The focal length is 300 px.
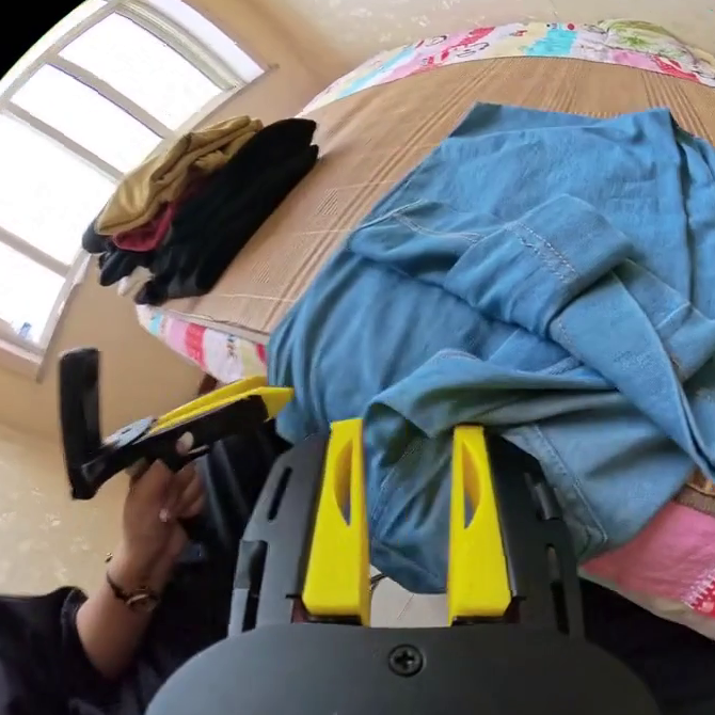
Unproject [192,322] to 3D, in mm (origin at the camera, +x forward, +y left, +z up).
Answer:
(497, 287, 71)

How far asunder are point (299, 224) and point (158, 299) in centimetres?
51.3

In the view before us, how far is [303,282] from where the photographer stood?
13.20 inches

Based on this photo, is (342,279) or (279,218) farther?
(279,218)

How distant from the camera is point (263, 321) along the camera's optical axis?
0.342 meters

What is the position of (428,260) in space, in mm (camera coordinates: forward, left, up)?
(223, -51, 75)

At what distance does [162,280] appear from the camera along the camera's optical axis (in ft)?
1.866

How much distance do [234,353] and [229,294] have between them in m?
0.136

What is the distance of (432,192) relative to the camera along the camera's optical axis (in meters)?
0.290

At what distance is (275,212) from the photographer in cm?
53.6

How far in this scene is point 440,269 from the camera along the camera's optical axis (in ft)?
0.718

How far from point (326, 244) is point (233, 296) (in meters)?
0.175

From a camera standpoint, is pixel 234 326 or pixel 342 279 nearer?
pixel 342 279

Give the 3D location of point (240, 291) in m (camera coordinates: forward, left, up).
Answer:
(0.432, 0.170, 0.100)

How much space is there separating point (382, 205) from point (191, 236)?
1.212 feet

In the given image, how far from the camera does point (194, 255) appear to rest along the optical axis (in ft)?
1.633

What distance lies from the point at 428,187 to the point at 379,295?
155 millimetres

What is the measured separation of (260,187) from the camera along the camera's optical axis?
527mm

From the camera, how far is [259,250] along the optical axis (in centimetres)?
47.4

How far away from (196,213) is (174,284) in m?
0.159
